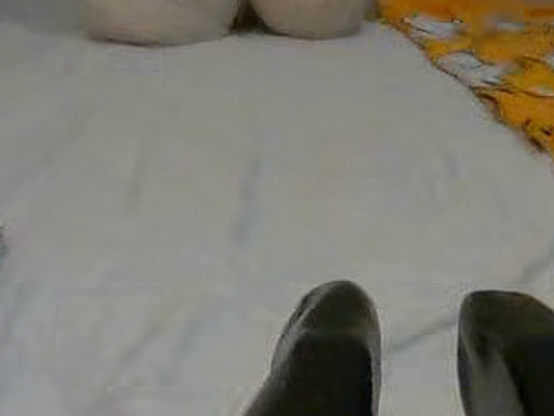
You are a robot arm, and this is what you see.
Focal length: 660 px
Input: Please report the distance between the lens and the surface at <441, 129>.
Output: The camera is 27.9 inches from the surface at <441, 129>.
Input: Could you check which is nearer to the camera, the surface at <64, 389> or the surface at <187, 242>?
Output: The surface at <64, 389> is closer to the camera.
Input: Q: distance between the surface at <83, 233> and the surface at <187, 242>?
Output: It's about 3.1 inches.
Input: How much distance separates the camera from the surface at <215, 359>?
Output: I'd estimate 14.0 inches.
